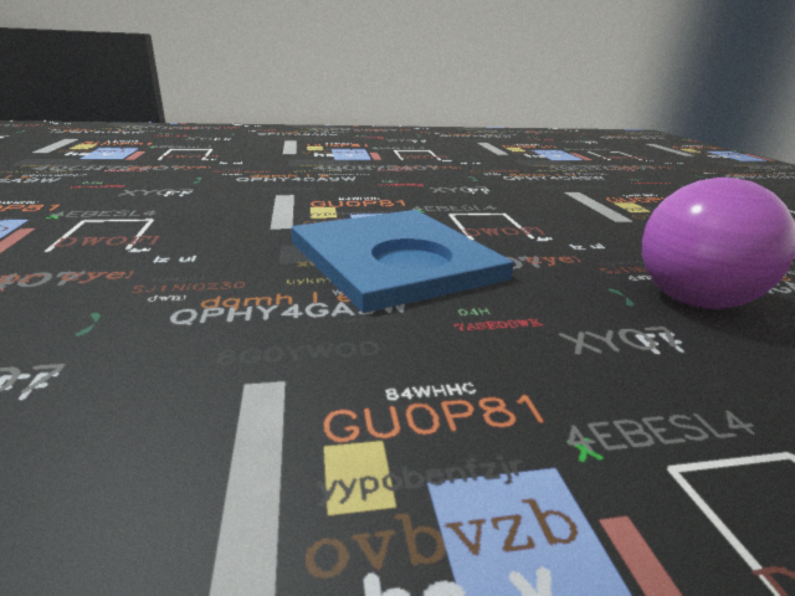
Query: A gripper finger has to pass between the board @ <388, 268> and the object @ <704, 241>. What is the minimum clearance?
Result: 2.7 inches
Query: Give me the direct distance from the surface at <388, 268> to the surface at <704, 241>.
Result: 6.0 inches
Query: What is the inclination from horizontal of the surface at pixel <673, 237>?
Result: 77°
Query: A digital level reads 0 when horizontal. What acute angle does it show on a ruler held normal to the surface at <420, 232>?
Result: 89°
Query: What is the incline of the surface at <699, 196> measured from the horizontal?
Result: 38°
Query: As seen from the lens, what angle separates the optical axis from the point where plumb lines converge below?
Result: 63°
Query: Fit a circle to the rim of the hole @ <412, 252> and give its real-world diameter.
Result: 1.9 inches
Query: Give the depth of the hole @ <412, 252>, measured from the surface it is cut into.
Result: 0.3 inches
